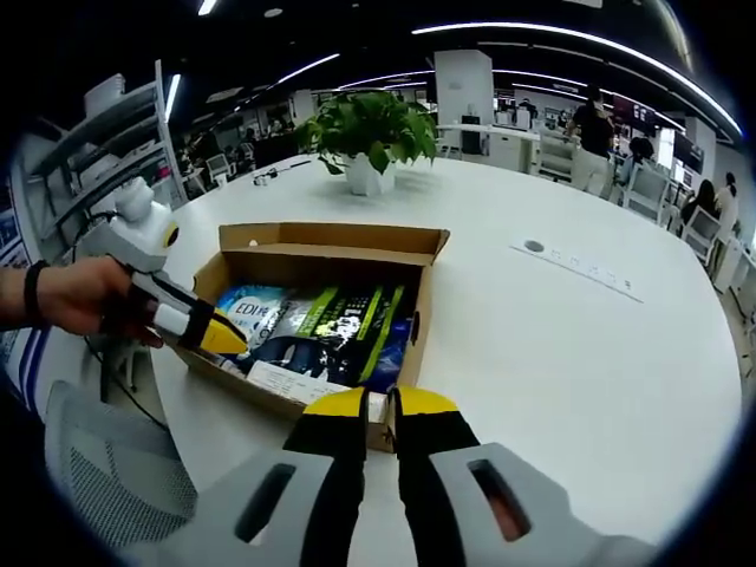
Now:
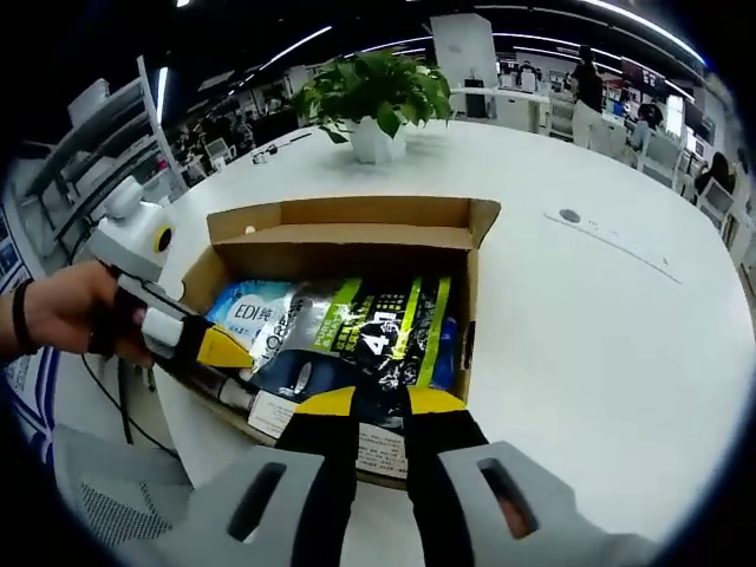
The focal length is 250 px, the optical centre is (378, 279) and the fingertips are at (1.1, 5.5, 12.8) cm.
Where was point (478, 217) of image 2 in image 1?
[440, 244]
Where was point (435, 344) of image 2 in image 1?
[386, 330]
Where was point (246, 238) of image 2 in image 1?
[250, 248]
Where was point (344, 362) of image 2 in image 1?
[320, 343]
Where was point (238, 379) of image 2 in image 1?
[235, 360]
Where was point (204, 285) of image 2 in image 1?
[210, 286]
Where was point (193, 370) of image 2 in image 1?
[195, 350]
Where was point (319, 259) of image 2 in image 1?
[308, 270]
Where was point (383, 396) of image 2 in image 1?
[346, 365]
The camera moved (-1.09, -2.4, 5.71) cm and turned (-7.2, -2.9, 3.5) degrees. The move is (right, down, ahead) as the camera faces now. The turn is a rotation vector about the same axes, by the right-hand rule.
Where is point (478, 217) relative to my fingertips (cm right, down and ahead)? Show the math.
Same point in image 1: (440, 244)
Lens distortion: too large to triangulate
Depth by eye ≈ 21.1 cm
Right of the camera ≈ 9.2 cm
Down from the camera ≈ -5.7 cm
From the fingertips = (right, down, depth) − fingertips = (9.2, -5.7, 21.1) − (1.1, 5.5, 12.8) = (8.1, -11.2, 8.3) cm
Would closing now pinch that exact spot? no
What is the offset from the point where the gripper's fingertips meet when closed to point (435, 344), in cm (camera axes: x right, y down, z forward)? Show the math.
Same point in image 1: (386, 330)
Lens distortion: small
Without the rotation = (386, 330) rotated by (7.2, 2.9, -3.5) degrees = (401, 297)
Disparity in y = 297 − 344 = -47 px
Pixels from centre = 297 − 279 = 18 px
Depth = (focal length × move down − pixels from centre × move ahead) ÷ disparity = (250 × (-2.4) − 18 × 5.71) ÷ (-47) = (-600 − 102.78) ÷ (-47) = -702.78 ÷ (-47) = 15.0 cm
Right of the camera ≈ 3.5 cm
Down from the camera ≈ 4.1 cm
From the fingertips = (right, down, depth) − fingertips = (3.5, 4.1, 15.0) − (1.1, 5.5, 12.8) = (2.4, -1.4, 2.2) cm
Would closing now pinch that exact spot? no
